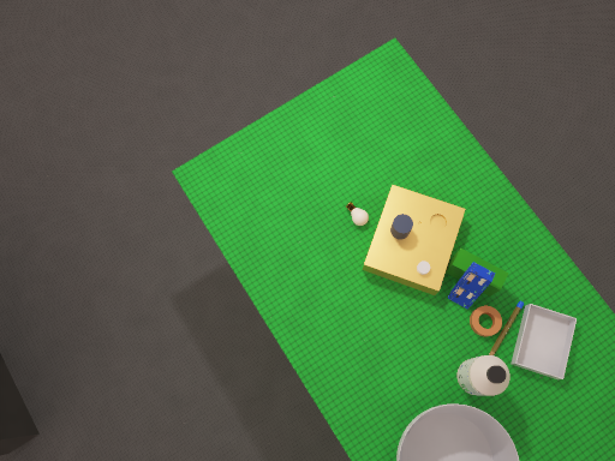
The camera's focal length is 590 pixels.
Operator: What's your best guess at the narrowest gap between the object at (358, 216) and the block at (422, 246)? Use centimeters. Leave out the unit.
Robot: 2.3
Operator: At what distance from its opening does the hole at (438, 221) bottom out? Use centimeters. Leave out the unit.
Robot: 0.8
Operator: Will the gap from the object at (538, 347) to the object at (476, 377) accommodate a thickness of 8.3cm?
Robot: no
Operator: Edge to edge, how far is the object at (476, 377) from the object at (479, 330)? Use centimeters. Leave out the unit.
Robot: 4.5
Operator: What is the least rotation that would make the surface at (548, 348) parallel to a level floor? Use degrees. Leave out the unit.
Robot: 0
